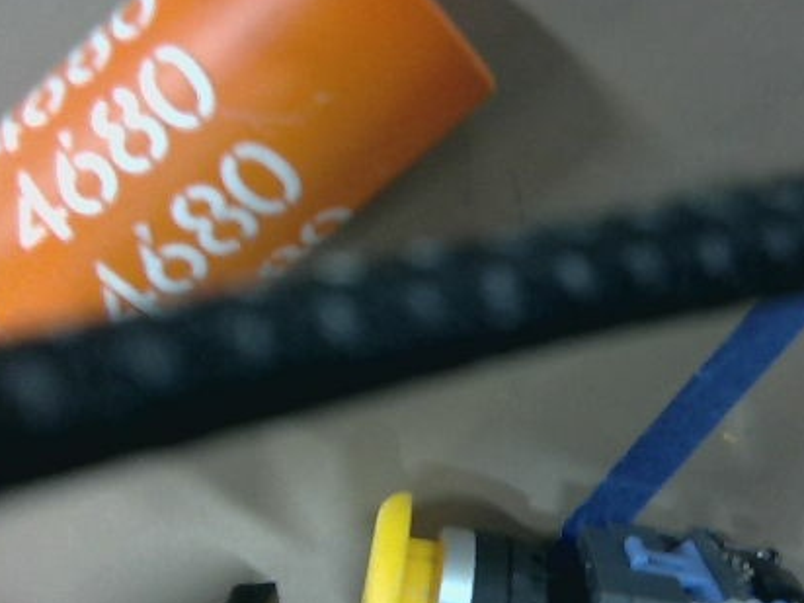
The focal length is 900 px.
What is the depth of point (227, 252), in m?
0.130
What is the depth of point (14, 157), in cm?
12.6
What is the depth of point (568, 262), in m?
0.169
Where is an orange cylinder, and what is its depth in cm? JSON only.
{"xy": [268, 80], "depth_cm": 12.0}
